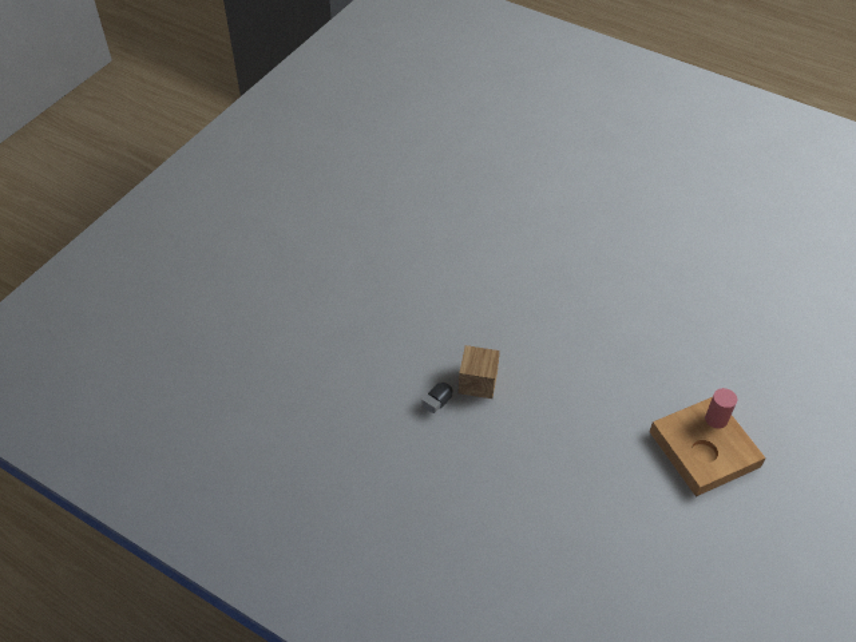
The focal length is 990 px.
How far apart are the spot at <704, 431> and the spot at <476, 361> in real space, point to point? 23.7 cm.
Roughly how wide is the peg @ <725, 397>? 2.3 cm.
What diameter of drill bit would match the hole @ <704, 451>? 2.6 cm.
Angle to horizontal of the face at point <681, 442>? 0 deg.
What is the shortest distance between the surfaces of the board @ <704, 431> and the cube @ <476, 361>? 16.2 cm.
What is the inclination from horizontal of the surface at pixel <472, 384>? 90 deg.
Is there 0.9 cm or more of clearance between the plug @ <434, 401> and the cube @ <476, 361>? No.
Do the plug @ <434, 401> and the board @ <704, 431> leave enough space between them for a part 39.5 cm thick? No.
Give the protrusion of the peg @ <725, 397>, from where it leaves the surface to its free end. 3.7 cm.
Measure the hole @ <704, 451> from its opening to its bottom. 0.8 cm.
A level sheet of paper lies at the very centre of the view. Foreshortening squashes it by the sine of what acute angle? 51 deg.
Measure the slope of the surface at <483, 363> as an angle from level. 0 deg.
